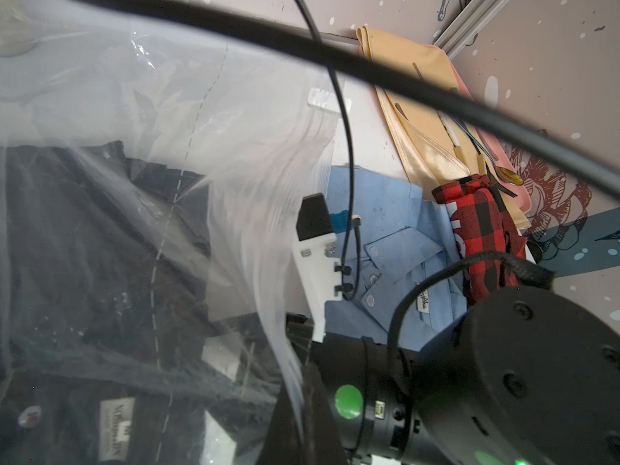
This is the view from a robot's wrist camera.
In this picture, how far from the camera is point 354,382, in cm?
From the viewpoint of this photo, point 354,382 is 13.4 cm away.
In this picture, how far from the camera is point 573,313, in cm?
From the viewpoint of this photo, point 573,313 is 10.2 cm away.
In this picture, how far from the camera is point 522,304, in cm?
From the viewpoint of this photo, point 522,304 is 10.4 cm away.
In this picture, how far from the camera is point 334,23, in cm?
From the viewpoint of this photo, point 334,23 is 48.2 cm away.
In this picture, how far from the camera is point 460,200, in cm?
From the viewpoint of this photo, point 460,200 is 33.9 cm away.
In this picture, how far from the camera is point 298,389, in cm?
From the viewpoint of this photo, point 298,389 is 8.1 cm away.
